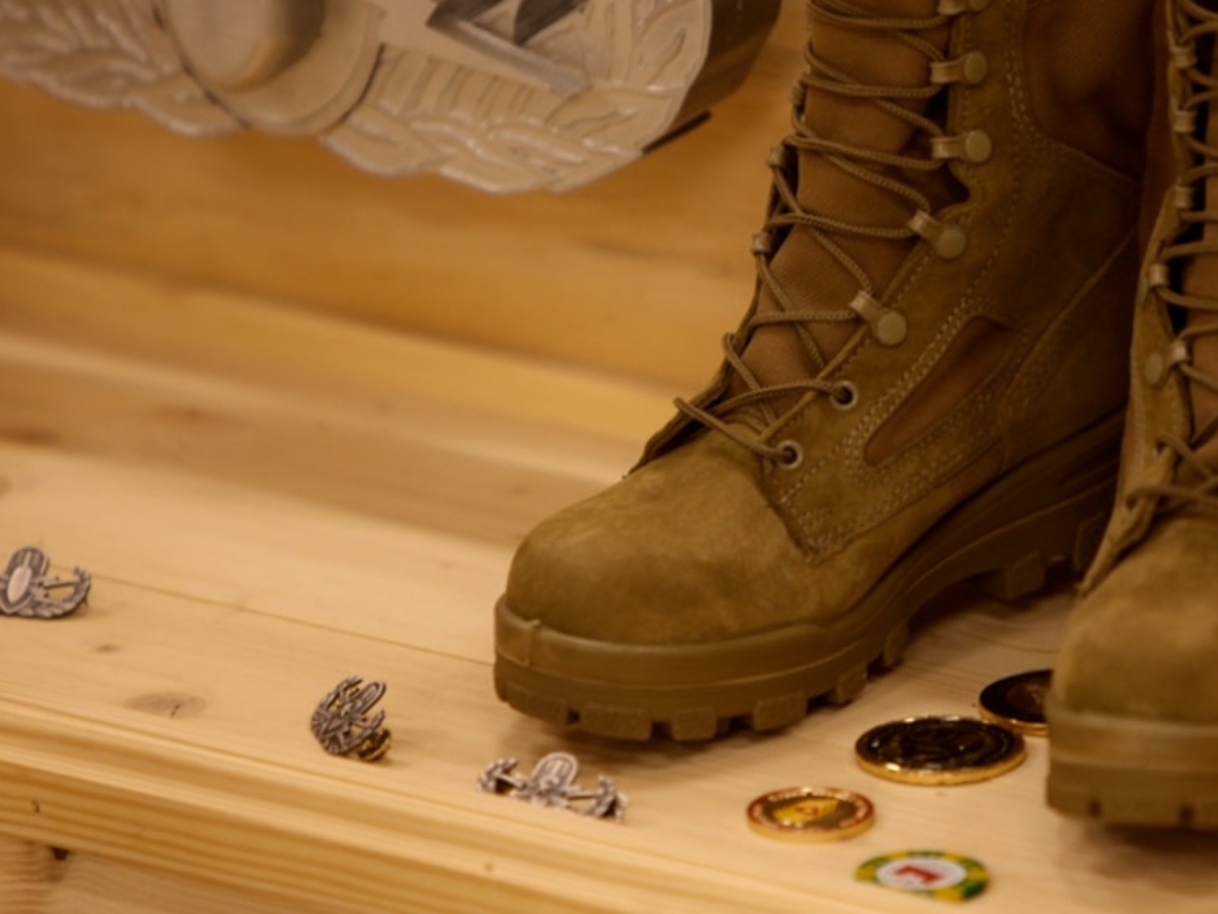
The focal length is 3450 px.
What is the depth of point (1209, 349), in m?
1.03
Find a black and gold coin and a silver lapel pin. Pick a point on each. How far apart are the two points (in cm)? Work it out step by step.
Black and gold coin: at (939, 751), depth ≈ 104.9 cm
Silver lapel pin: at (20, 587), depth ≈ 115.3 cm
Offset across the image ≈ 30.1 cm
Depth offset = 115.3 − 104.9 = 10.4 cm
Straight-line distance = √(offset across the image² + depth offset²) = √(30.1² + 10.4²) = 31.8 cm
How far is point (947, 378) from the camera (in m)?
1.09
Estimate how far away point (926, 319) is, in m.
1.08
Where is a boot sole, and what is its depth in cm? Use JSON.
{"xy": [814, 651], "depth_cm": 105.8}
